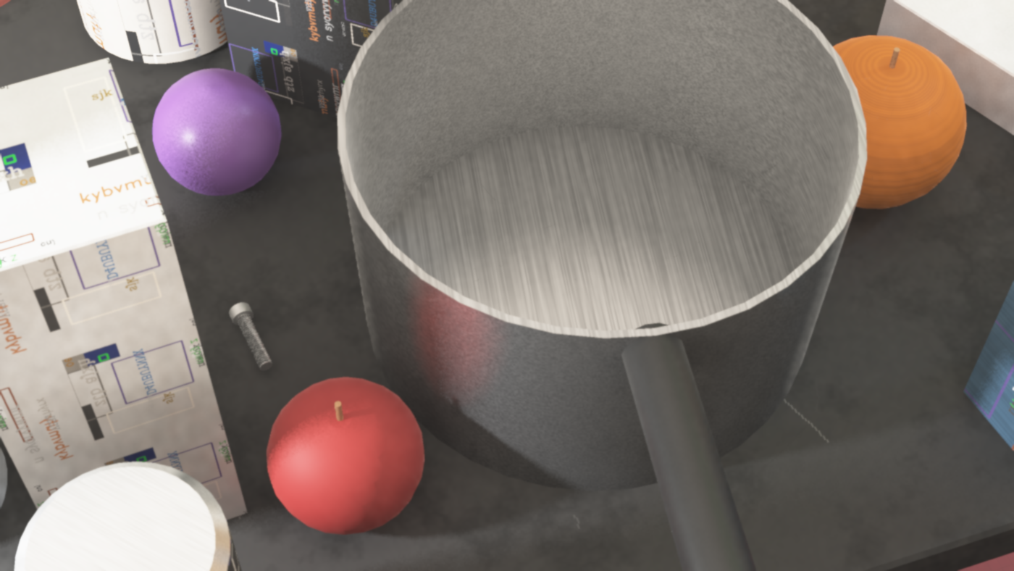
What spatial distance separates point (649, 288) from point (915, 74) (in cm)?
14.5

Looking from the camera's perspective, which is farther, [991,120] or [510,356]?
[991,120]

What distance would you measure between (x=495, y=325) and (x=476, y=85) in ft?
0.605

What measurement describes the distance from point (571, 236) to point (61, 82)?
26.6 cm

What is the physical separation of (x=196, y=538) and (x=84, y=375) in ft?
0.234

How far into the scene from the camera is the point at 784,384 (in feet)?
2.106

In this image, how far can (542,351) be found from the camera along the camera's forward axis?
55.3 centimetres

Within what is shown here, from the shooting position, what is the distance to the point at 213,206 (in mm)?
719

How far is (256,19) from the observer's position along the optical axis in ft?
2.347

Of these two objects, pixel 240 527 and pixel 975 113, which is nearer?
pixel 240 527

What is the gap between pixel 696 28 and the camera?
0.677 m

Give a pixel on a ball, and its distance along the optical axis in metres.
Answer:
(216, 132), 0.679 metres

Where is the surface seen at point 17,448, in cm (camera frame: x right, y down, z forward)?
(-16.6, 5.5, 53.5)

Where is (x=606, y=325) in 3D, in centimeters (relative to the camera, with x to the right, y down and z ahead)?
(4.3, 1.7, 67.7)

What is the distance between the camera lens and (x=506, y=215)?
712 mm

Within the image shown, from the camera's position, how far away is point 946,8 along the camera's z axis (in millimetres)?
748

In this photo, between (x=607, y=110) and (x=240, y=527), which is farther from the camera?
(x=607, y=110)

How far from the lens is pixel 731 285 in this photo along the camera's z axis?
2.262 ft
